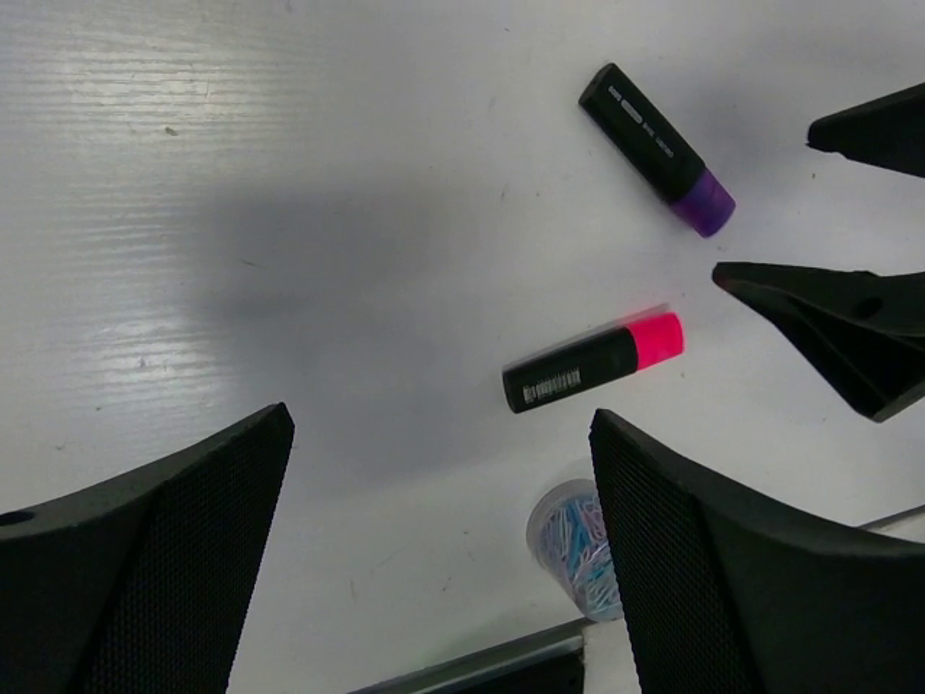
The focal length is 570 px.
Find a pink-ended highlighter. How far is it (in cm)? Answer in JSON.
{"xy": [622, 350], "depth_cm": 30.1}
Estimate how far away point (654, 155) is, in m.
0.274
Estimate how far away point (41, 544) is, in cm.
6.4
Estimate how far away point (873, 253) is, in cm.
37.4
